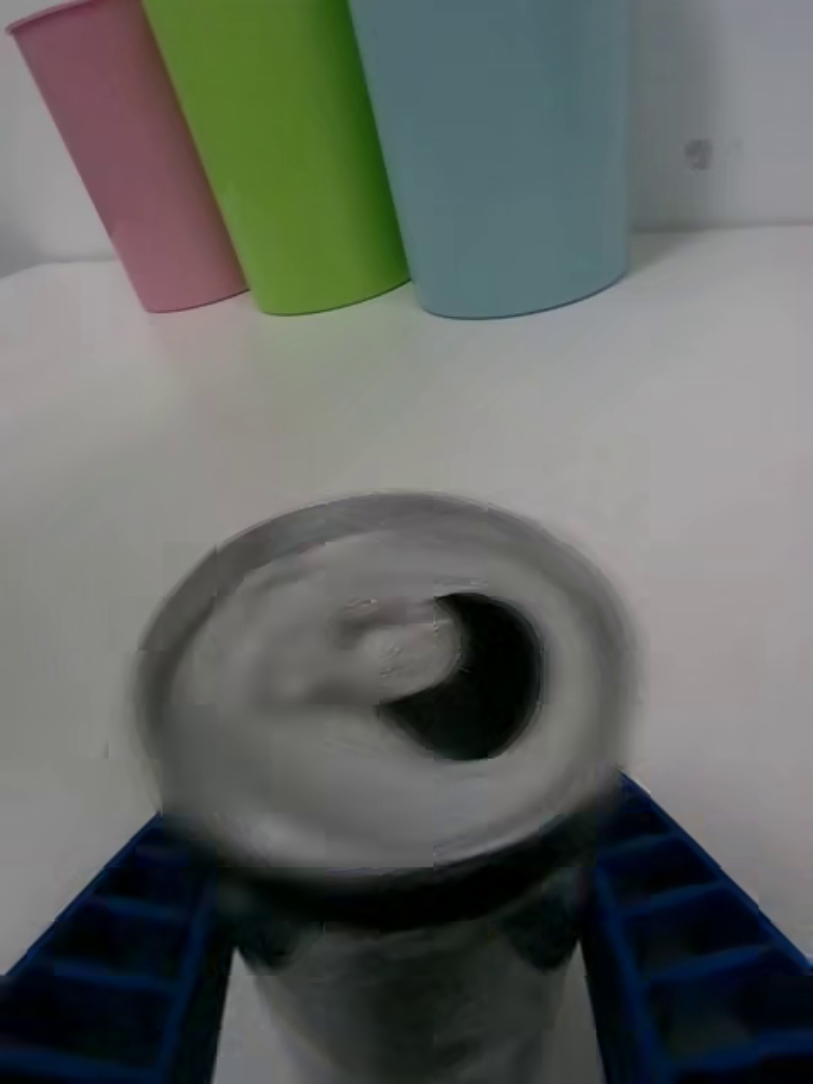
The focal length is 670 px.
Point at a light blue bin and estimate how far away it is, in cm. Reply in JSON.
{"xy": [503, 156], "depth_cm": 36.2}
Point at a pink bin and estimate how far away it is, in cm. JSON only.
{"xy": [109, 88], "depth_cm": 49.7}
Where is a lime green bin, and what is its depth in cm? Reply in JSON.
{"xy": [283, 122], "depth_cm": 43.3}
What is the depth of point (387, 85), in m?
0.368
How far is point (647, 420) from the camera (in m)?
0.288
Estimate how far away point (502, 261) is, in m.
0.398
